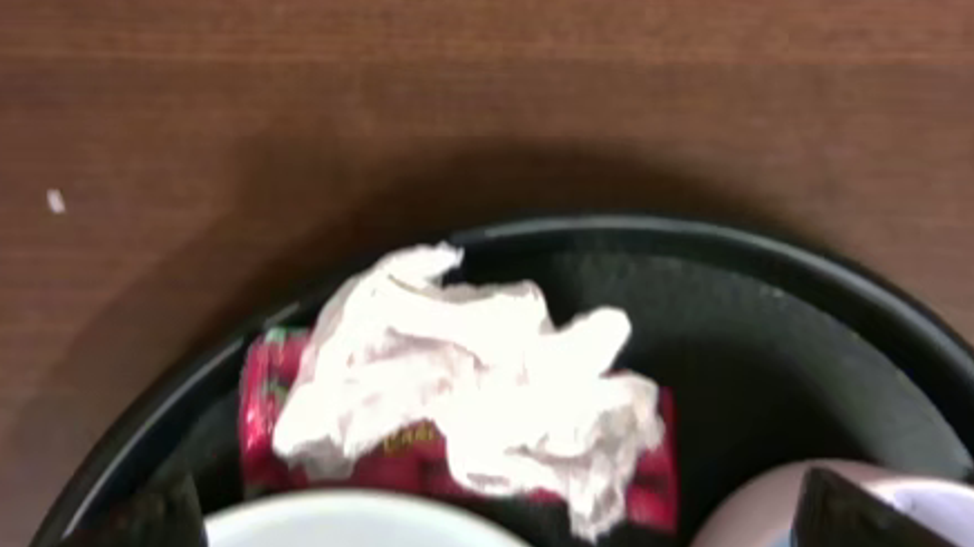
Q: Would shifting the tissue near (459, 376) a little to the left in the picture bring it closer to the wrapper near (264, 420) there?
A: yes
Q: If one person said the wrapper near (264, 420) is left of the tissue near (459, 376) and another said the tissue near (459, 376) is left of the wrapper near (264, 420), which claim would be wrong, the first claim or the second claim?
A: the second claim
